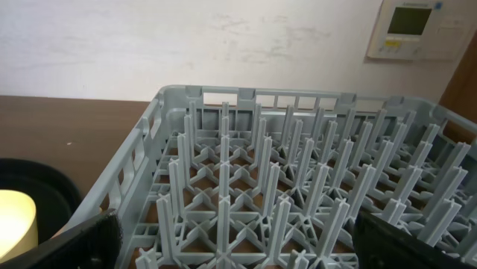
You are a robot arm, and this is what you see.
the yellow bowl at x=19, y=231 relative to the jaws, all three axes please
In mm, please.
Left by 202 millimeters, down by 104 millimeters, forward by 92 millimeters

